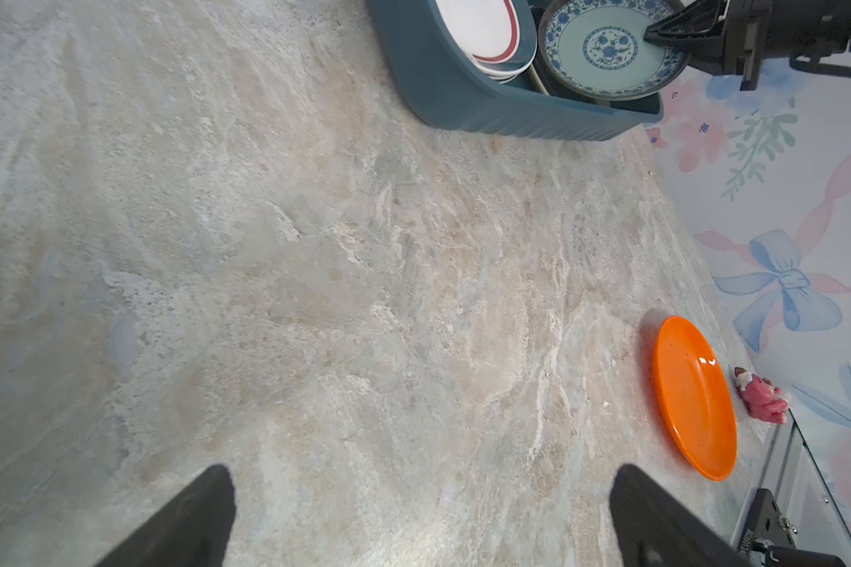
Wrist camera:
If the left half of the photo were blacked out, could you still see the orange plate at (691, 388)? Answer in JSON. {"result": "yes"}
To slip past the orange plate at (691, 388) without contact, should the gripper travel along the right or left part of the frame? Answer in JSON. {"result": "left"}
